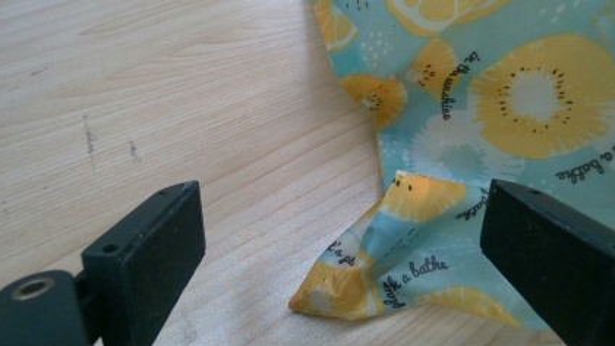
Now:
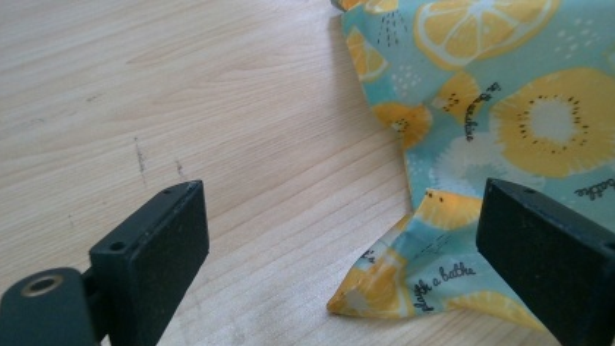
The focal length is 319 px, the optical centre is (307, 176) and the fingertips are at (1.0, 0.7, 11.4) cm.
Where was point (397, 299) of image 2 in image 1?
[365, 298]
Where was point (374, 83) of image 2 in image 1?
[342, 53]
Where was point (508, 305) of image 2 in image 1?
[483, 301]
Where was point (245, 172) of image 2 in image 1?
[205, 153]
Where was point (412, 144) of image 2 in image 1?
[385, 123]
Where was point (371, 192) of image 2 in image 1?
[341, 176]
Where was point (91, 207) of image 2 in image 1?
[30, 192]
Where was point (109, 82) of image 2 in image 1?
[57, 55]
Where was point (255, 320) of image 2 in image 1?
[209, 315]
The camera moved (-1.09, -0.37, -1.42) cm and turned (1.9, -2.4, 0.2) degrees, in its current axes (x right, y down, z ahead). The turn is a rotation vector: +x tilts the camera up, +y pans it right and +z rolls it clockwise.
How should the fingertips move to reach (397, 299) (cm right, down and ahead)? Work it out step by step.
Same point in image 1: (365, 298)
Lens distortion: small
Without the rotation = (365, 298) rotated by (-1.9, 2.4, -0.2) degrees = (380, 311)
Shift in x = 380 - 397 = -17 px
Pixels from centre = 380 - 307 = 73 px
Depth = (focal length × move right - pixels from centre × move ahead) / shift = (319 × (-1.09) - 73 × (-1.42)) / (-17) = (-347.71 - (-103.66)) / (-17) = -244.05 / (-17) = 14.4 cm
Right of the camera = (x - centre x) × depth / focal length = (397 - 307) × 14.4 / 319 = 4.1 cm
Down from the camera = (y - centre y) × depth / focal length = (299 - 176) × 14.4 / 319 = 5.6 cm
Offset = (right, down, depth) - fingertips = (4.1, 5.6, 14.4) - (1.0, 0.7, 11.4) = (3.1, 4.9, 3.0) cm
Between the fingers? no
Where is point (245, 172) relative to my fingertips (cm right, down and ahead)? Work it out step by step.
Same point in image 1: (205, 153)
Lens distortion: small
Without the rotation = (205, 153) rotated by (-1.9, 2.4, -0.2) degrees = (220, 164)
Shift in x = 220 - 245 = -25 px
Pixels from centre = 220 - 307 = -87 px
Depth = (focal length × move right - pixels from centre × move ahead) / shift = (319 × (-1.09) - (-87) × (-1.42)) / (-25) = (-347.71 - 123.54) / (-25) = -471.25 / (-25) = 18.9 cm
Right of the camera = (x - centre x) × depth / focal length = (245 - 307) × 18.9 / 319 = -3.7 cm
Down from the camera = (y - centre y) × depth / focal length = (172 - 176) × 18.9 / 319 = -0.2 cm
Offset = (right, down, depth) - fingertips = (-3.7, -0.2, 18.9) - (1.0, 0.7, 11.4) = (-4.7, -0.9, 7.5) cm
Between the fingers? no
